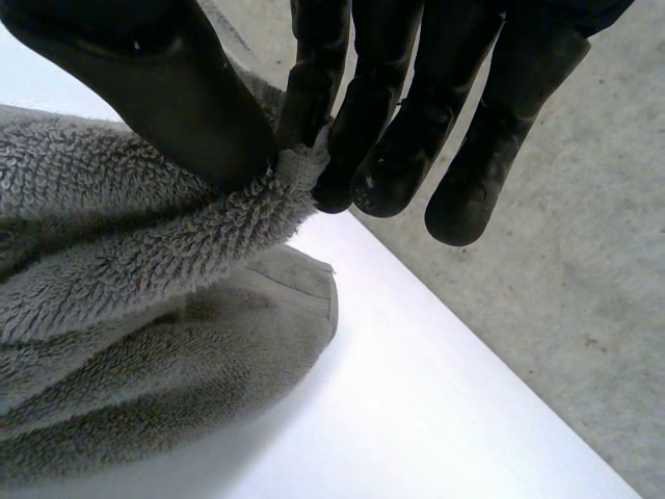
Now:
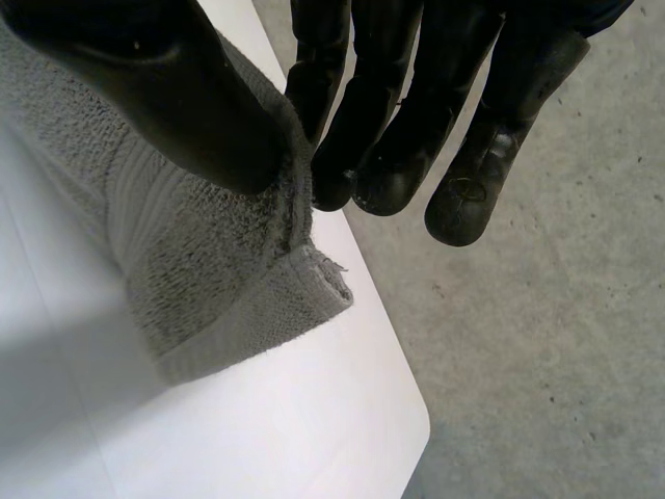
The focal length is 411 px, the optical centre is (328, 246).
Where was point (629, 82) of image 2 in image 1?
out of view
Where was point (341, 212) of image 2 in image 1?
[429, 293]
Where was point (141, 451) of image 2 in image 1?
out of view
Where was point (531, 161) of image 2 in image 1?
[658, 149]
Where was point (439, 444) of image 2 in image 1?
out of view
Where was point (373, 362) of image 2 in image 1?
[570, 477]
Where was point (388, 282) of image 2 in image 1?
[522, 356]
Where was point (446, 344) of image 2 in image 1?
[637, 410]
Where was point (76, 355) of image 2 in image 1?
out of view
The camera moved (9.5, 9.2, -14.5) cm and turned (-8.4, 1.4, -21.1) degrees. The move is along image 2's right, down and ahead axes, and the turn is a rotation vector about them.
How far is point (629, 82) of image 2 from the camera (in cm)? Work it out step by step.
Match in image 1: out of view, so can't triangulate
Depth by eye ≈ 54.9 cm
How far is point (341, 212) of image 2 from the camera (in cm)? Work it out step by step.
Match in image 1: (429, 293)
Lens distortion: small
With the camera's turn undone = (429, 293) rotated by (8.4, -1.4, 21.1) degrees = (405, 265)
Shift in x = 405 - 341 = 64 px
Pixels from centre = 405 - 328 = 77 px
Depth = (focal length · move right - pixels from centre · move ahead) / shift = (411 · 9.5 - 77 · (-14.5)) / 64 = (3904.5 - (-1116.5)) / 64 = 5021 / 64 = 78.5 cm
